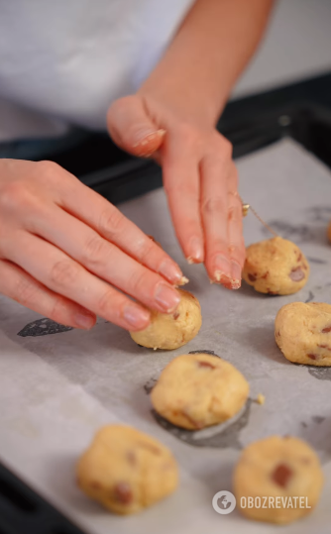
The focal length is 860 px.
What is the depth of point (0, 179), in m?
0.476
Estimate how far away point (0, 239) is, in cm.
46.1
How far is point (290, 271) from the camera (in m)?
0.529
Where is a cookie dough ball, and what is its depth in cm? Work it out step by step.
Location: (127, 470)
Endpoints: (78, 462), (177, 478)
Span in pixels = sqrt((177 - 78)^2 + (478 - 462)^2) = 100 px
Physical span: about 4.6 cm
Distance from the camera = focal length * physical span / span in pixels = 860 * 4.6 / 100 = 39.6 cm
